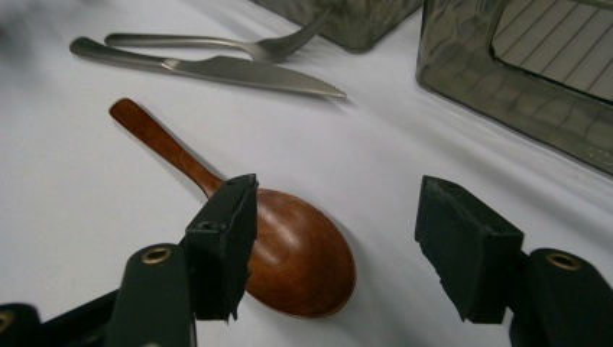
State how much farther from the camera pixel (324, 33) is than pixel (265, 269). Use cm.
9.6

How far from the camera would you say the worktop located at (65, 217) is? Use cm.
16.5

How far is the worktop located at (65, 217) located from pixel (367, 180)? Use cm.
15.8

